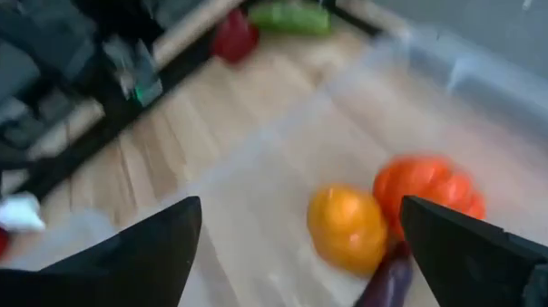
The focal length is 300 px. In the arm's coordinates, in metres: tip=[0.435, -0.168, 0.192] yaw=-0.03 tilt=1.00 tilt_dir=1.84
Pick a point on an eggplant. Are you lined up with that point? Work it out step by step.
Eggplant: pixel (386, 284)
Going straight down, the gripper lands at: (378, 283)
Gap right in the picture ≈ 0.006 m
Gap up in the picture ≈ -0.002 m
Picture right, in the arm's axes = (cos(yaw), sin(yaw)) = (cos(-0.03), sin(-0.03)) = (1.000, -0.030)
Picture up, in the arm's axes = (-sin(yaw), cos(yaw)) = (0.030, 1.000)
Move = gap right × picture right + gap up × picture up = 0.006 × (1.000, -0.030) + (-0.002) × (0.030, 1.000) = (0.006, -0.002) m
Target = tip + move = (0.435, -0.168) + (0.006, -0.002) = (0.441, -0.170) m
Length of the move = √(0.006² + (-0.002)²) = 0.006 m
Lined up (within 0.02 m)? 0.006 < 0.02, so yes
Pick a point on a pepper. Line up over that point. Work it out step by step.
Pepper: pixel (427, 188)
Going straight down, the gripper lands at: (378, 283)
Gap right in the picture ≈ 0.049 m
Gap up in the picture ≈ 0.053 m
Picture right, in the arm's axes = (cos(yaw), sin(yaw)) = (cos(-0.03), sin(-0.03)) = (1.000, -0.030)
Picture up, in the arm's axes = (-sin(yaw), cos(yaw)) = (0.030, 1.000)
Move = gap right × picture right + gap up × picture up = 0.049 × (1.000, -0.030) + 0.053 × (0.030, 1.000) = (0.051, 0.052) m
Target = tip + move = (0.435, -0.168) + (0.051, 0.052) = (0.486, -0.116) m
Length of the move = √(0.051² + 0.052²) = 0.073 m
Lined up already (within 0.02 m)? 0.073 ≥ 0.02, so no
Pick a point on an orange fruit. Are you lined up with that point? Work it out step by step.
Orange fruit: pixel (347, 229)
Going straight down, the gripper lands at: (378, 283)
Gap right in the picture ≈ -0.011 m
Gap up in the picture ≈ 0.032 m
Picture right, in the arm's axes = (cos(yaw), sin(yaw)) = (cos(-0.03), sin(-0.03)) = (1.000, -0.030)
Picture up, in the arm's axes = (-sin(yaw), cos(yaw)) = (0.030, 1.000)
Move = gap right × picture right + gap up × picture up = -0.011 × (1.000, -0.030) + 0.032 × (0.030, 1.000) = (-0.010, 0.032) m
Target = tip + move = (0.435, -0.168) + (-0.010, 0.032) = (0.425, -0.136) m
Length of the move = √((-0.010)² + 0.032²) = 0.034 m
Lined up (within 0.02 m)? 0.034 ≥ 0.02, so no
